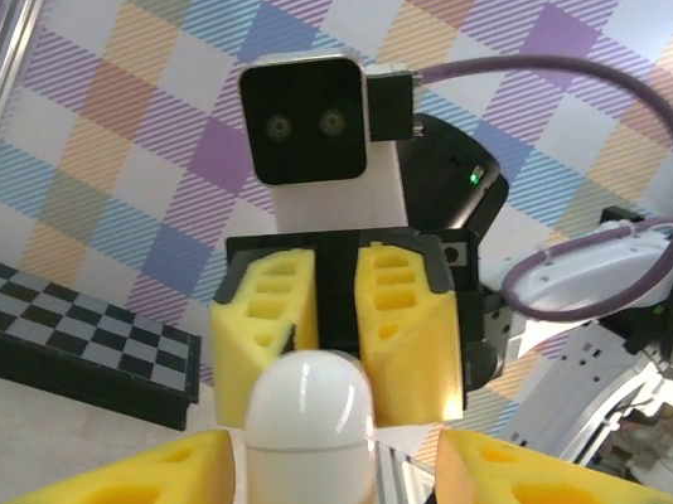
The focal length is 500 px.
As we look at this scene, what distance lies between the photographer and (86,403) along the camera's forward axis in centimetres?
53.5

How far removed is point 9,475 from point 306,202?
1.327 feet

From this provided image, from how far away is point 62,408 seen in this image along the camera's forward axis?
1.677 feet

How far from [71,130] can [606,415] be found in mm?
774

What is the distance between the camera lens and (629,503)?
0.203ft

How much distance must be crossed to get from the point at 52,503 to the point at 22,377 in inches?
21.72

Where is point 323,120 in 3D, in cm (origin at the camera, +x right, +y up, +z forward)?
(-0.5, 4.4, 16.9)

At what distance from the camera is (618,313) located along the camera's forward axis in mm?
429

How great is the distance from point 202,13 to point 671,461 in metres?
1.519

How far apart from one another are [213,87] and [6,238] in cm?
40.1

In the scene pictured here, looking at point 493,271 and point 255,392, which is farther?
point 493,271

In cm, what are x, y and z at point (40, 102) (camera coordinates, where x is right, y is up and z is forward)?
(-43.6, 22.0, 72.7)

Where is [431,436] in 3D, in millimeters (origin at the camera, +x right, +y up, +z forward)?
(155, -301, 794)

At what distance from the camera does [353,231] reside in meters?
0.175

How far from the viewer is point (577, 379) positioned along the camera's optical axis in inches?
17.14

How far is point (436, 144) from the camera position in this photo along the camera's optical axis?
9.78 inches

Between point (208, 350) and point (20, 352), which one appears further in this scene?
point (208, 350)

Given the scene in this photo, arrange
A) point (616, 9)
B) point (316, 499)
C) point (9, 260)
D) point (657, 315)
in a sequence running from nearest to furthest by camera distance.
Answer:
point (316, 499), point (657, 315), point (616, 9), point (9, 260)

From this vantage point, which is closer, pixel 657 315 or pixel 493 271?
pixel 493 271

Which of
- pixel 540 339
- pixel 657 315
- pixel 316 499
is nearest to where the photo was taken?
pixel 316 499

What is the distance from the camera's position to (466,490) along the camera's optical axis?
75 millimetres

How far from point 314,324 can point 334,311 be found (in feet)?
0.088

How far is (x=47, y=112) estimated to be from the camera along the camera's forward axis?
73.0cm
